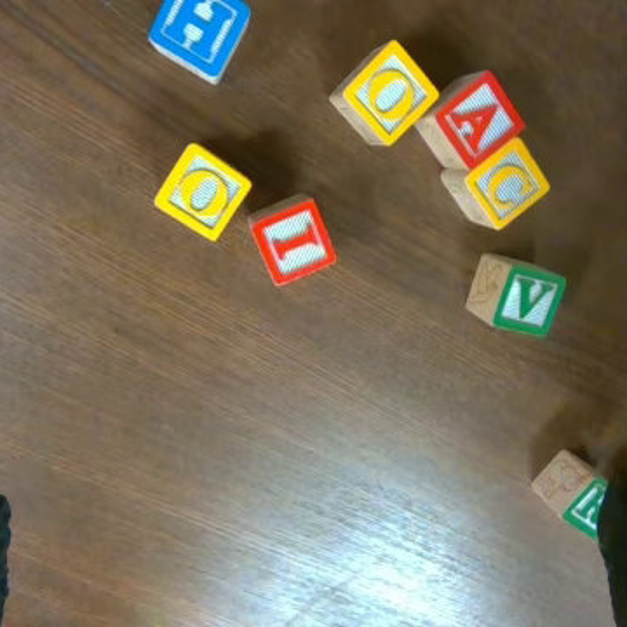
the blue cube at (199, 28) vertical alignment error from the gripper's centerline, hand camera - Up: 7.6 cm
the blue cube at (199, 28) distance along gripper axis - 17.2 cm
